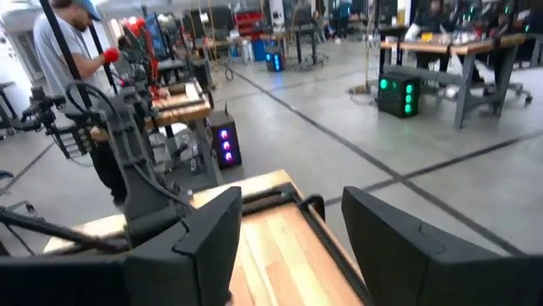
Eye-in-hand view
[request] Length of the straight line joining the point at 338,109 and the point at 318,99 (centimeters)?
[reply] The distance is about 56.8 cm.
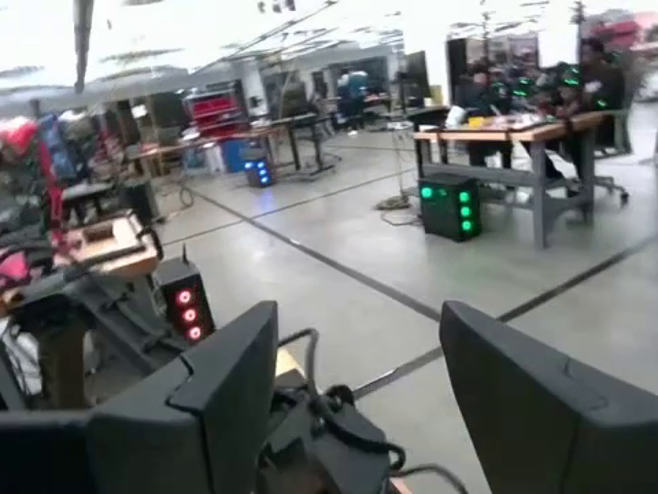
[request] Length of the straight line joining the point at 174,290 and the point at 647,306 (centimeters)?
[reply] The distance is about 257.1 cm.
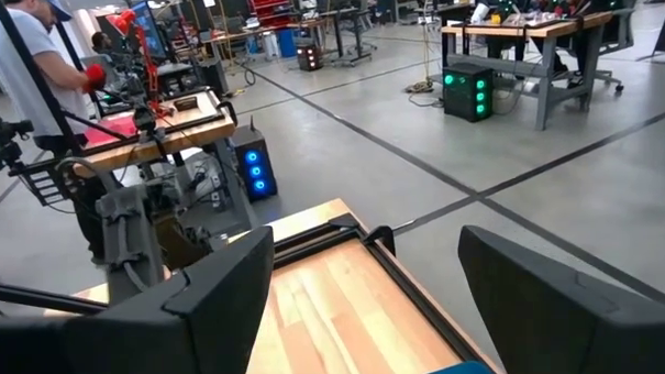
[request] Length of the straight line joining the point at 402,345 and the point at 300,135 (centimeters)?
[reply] The distance is about 346.2 cm.
